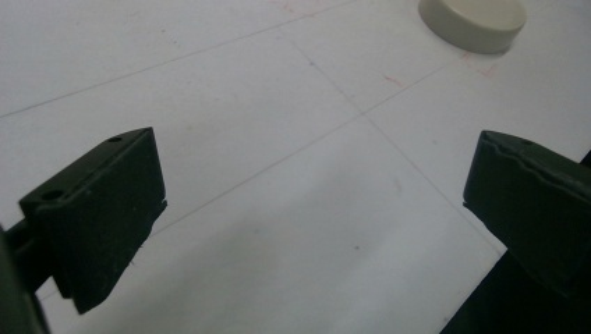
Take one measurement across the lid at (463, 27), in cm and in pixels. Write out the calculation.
Physical size ≈ 7.2 cm
Opposite edges: (428, 27), (523, 27)
Size in pixels = 523 - 428 = 95 px
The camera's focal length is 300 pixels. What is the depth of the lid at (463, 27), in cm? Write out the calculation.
Distance = focal length · physical size / size in pixels = 300 · 7.2 / 95 = 22.7 cm
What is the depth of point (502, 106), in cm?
21.4
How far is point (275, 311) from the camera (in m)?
0.122
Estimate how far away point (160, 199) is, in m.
0.082
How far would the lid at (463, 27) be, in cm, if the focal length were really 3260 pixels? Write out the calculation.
Distance = focal length · physical size / size in pixels = 3260 · 7.2 / 95 = 247.1 cm
